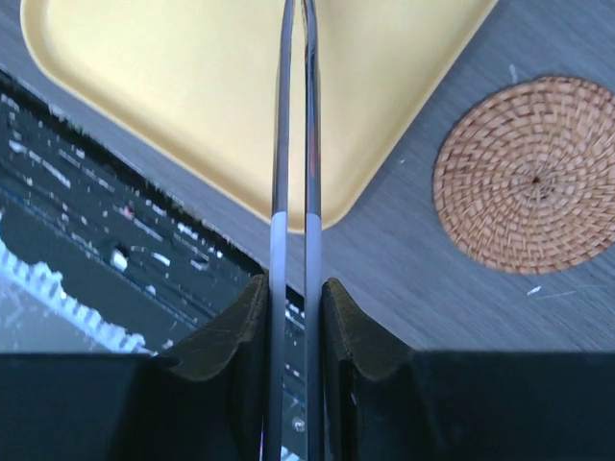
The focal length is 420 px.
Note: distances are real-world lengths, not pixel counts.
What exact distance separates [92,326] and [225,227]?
139 mm

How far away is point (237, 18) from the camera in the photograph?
0.742 feet

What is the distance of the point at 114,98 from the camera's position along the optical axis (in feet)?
0.828

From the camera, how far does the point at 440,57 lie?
21.4 cm

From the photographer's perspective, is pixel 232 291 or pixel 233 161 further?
pixel 232 291

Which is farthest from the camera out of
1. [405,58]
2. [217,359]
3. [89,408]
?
[405,58]

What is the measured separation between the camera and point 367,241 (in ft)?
0.839

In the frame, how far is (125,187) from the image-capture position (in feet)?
0.900

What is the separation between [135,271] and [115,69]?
133mm

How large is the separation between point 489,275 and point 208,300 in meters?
0.184

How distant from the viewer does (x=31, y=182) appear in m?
0.286

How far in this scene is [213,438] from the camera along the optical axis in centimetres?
6.1

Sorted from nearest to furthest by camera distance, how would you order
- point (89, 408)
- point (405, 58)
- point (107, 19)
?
point (89, 408) → point (405, 58) → point (107, 19)

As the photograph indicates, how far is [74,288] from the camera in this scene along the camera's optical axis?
0.303 meters

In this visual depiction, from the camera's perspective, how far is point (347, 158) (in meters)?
0.240

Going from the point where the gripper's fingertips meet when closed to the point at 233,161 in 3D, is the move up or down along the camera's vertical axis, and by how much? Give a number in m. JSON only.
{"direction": "up", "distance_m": 0.062}

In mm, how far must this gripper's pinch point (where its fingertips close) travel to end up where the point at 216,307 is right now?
157

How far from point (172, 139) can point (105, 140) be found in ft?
0.162

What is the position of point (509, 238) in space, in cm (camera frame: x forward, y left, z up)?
(23.5, -11.4, -0.5)

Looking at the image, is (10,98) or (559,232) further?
(10,98)

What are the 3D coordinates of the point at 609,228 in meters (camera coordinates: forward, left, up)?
(0.223, -0.162, 0.001)

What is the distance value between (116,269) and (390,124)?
211mm

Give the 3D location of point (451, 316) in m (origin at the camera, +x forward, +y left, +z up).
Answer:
(0.262, -0.090, -0.054)

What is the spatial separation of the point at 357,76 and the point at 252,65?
0.059 m

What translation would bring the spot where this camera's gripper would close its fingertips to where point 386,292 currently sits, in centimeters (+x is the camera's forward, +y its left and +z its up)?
(11.5, -5.5, -2.0)

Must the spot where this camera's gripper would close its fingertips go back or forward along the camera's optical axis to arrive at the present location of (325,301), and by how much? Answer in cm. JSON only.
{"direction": "back", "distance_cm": 2.7}
